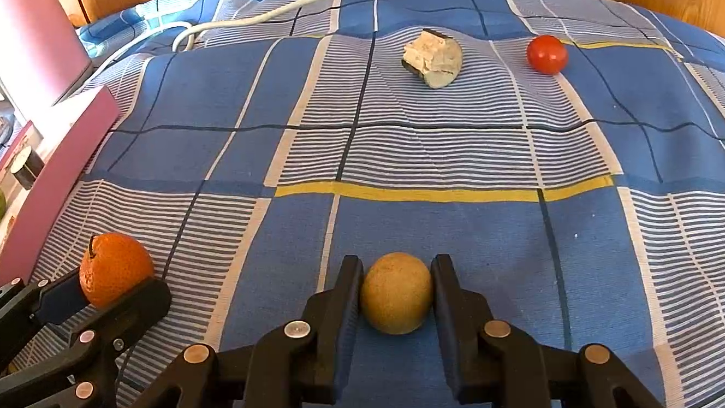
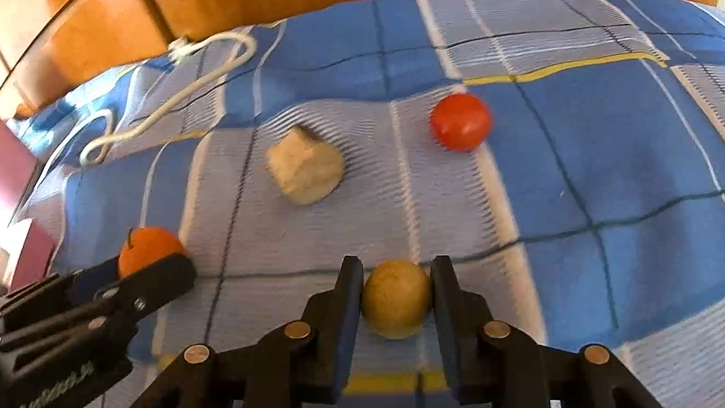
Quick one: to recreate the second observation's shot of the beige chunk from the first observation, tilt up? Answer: yes
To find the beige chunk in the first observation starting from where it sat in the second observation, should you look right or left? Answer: right
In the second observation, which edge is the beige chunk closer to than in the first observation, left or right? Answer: left
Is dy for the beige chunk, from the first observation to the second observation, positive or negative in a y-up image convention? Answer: negative
